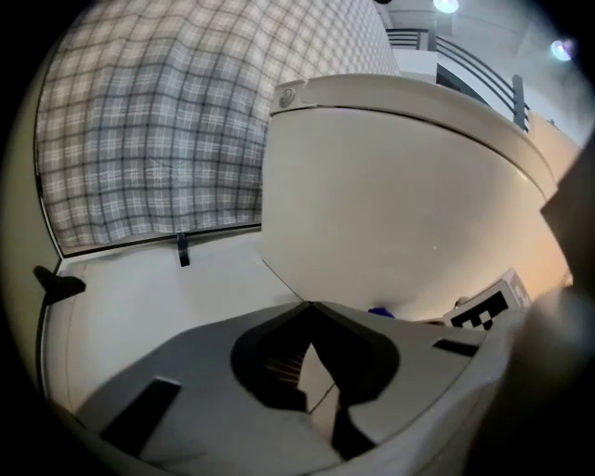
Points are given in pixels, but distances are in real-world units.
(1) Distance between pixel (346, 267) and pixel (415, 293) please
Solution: 12.3 cm.
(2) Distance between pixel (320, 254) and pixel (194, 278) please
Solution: 33.3 cm.
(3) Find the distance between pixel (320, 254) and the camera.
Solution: 27.7 cm.
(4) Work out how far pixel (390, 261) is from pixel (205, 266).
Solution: 45.0 cm.
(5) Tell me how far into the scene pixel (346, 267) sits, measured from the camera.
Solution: 24.6 cm.
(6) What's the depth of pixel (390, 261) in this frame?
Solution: 19.3 cm.
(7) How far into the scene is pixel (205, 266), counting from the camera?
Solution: 35.6 cm.
